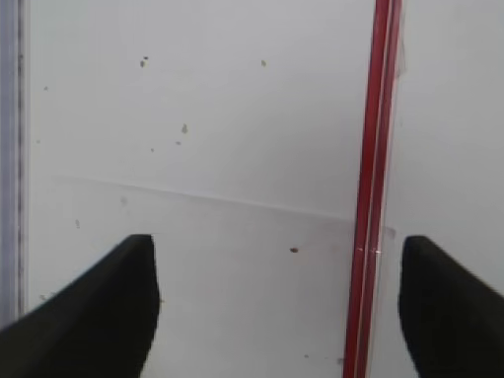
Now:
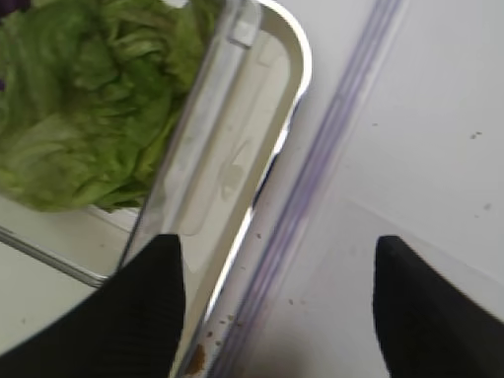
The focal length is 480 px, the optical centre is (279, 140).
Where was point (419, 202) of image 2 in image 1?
[120, 151]
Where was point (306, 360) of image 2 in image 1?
hidden
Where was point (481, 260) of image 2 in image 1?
[201, 185]
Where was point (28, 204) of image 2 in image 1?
out of view
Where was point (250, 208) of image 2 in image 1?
out of view
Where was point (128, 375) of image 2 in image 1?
on the gripper
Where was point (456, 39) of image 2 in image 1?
out of view
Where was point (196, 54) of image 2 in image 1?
out of view
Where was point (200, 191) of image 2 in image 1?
out of view
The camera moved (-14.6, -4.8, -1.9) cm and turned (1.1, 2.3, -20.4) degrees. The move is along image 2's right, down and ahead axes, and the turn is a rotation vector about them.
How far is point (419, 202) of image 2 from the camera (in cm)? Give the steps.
In image 1: (120, 151)
Lens distortion: small
Corrected for the turn = (120, 151) rotated by (-1.1, -2.3, 20.4) degrees = (103, 100)
Parallax in x = 103 - 419 = -316 px
Pixels from centre = 103 - 279 = -176 px
Depth = (focal length · move right - pixels from centre · move ahead) / parallax = (480 · (-14.6) - (-176) · (-1.9)) / (-316) = (-7008 - 334.4) / (-316) = -7342.4 / (-316) = 23.2 cm
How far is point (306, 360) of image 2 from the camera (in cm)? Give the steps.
In image 1: hidden, so can't triangulate
Estimated depth ≈ 24.5 cm
